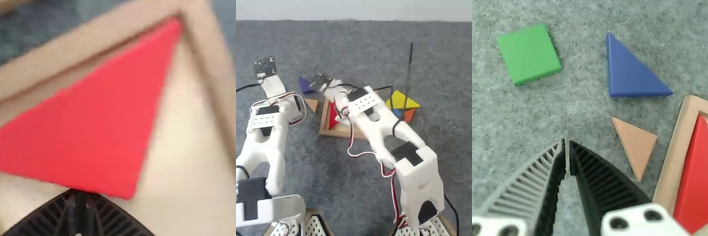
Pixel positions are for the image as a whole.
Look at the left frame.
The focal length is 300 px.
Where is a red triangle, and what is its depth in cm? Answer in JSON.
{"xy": [77, 139], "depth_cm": 11.5}
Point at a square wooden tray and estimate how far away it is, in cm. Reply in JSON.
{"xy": [229, 111], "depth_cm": 12.2}
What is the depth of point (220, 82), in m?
0.12
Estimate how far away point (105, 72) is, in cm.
11.1
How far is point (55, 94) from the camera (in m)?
0.11
